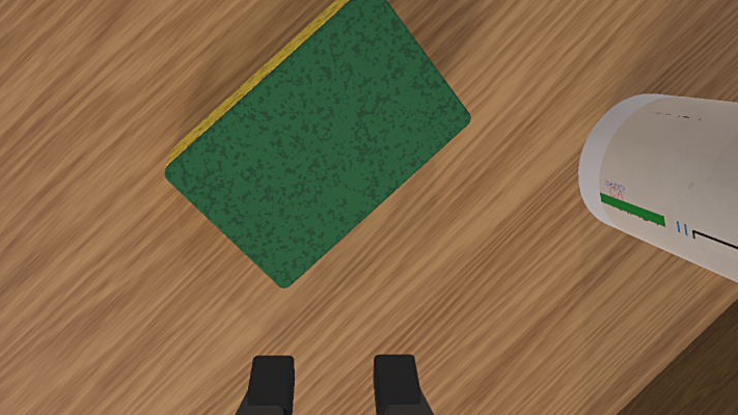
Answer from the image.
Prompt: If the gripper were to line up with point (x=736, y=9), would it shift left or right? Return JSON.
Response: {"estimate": "right"}

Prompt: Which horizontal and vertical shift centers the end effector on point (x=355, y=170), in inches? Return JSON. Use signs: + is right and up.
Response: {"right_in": 0.3, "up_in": 0.2}

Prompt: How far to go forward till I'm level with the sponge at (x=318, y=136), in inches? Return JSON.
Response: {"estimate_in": 3.6}

